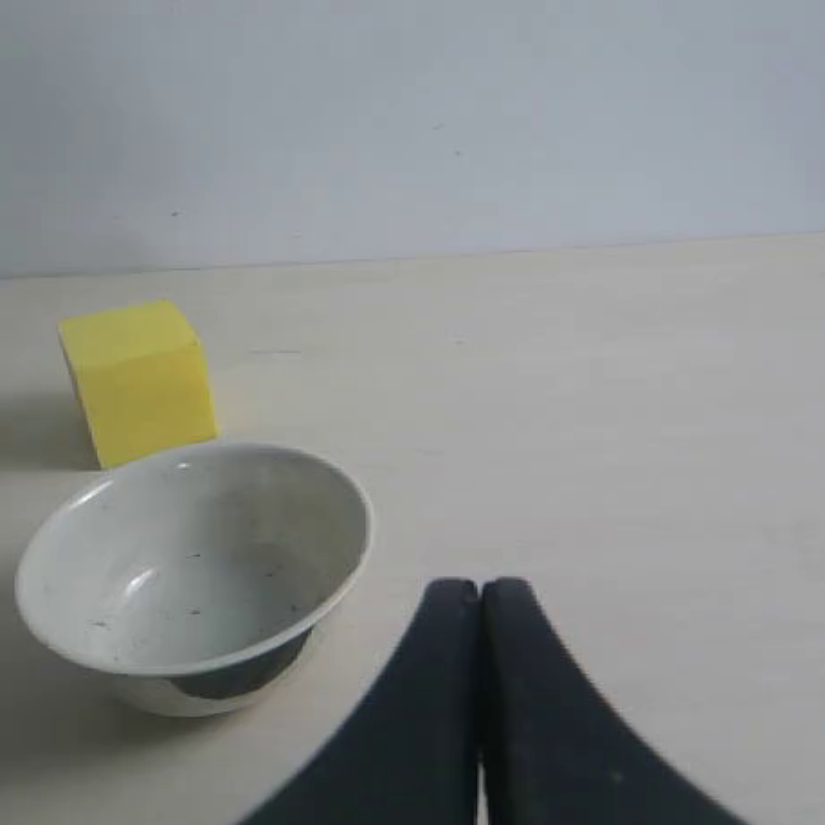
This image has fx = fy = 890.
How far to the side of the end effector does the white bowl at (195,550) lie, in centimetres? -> left 11.2 centimetres
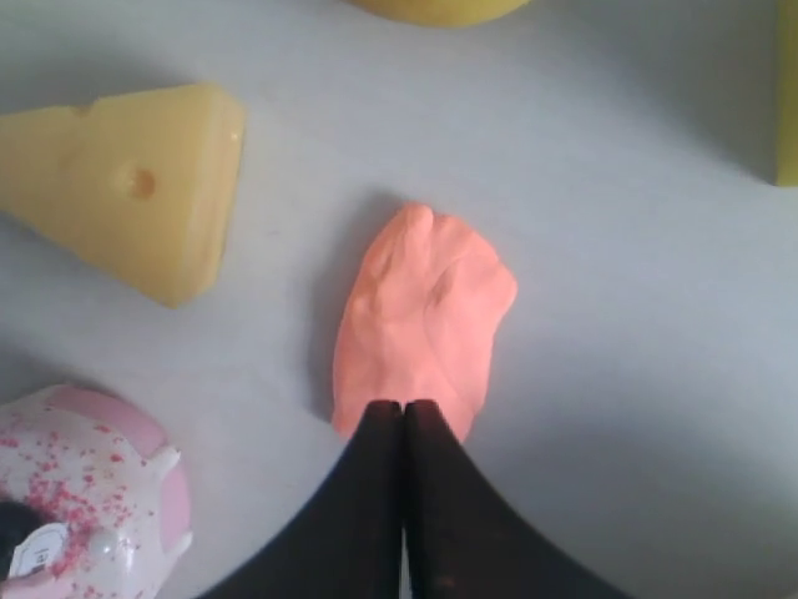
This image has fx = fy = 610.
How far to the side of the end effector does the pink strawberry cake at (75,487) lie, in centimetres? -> left 7.9 centimetres
